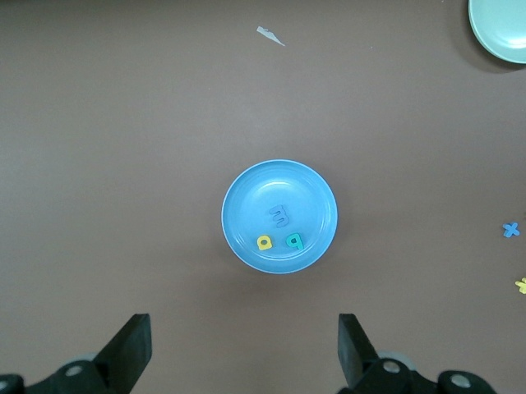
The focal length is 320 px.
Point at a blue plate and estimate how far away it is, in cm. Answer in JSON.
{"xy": [280, 213], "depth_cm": 56.1}
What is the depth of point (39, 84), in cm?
54.4
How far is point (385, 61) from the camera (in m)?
0.540
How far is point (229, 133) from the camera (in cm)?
55.3
